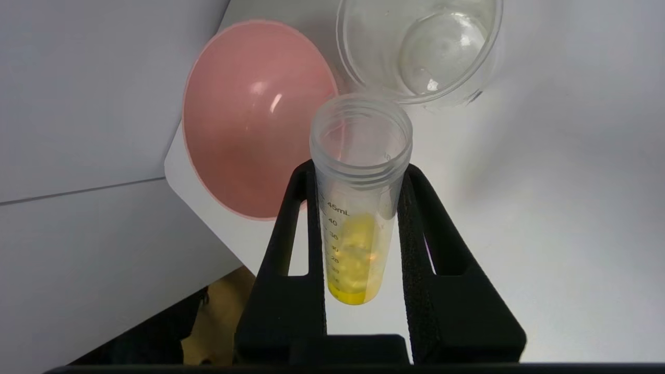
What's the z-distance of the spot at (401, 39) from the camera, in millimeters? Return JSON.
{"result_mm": 271}
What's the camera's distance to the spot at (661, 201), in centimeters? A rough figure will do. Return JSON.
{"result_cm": 22}
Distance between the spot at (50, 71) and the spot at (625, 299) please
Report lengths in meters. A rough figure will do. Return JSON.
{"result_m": 0.45}
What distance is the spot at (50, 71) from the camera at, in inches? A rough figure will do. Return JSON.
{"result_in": 10}
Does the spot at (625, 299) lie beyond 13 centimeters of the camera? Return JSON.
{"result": true}
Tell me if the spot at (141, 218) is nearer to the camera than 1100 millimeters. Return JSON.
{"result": true}
